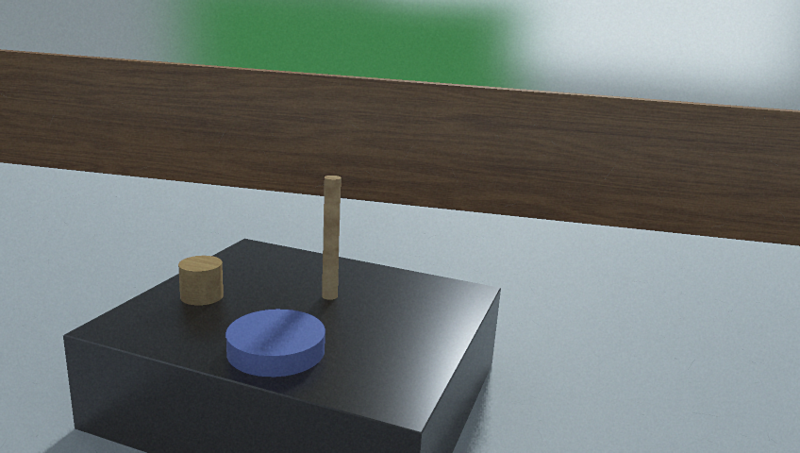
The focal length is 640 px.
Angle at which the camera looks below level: 19°
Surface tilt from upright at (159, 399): 0°
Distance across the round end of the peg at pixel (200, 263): 0.8 in
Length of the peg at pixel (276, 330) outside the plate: 0.4 in
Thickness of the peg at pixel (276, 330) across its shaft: 1.6 in
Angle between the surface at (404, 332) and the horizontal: 0°
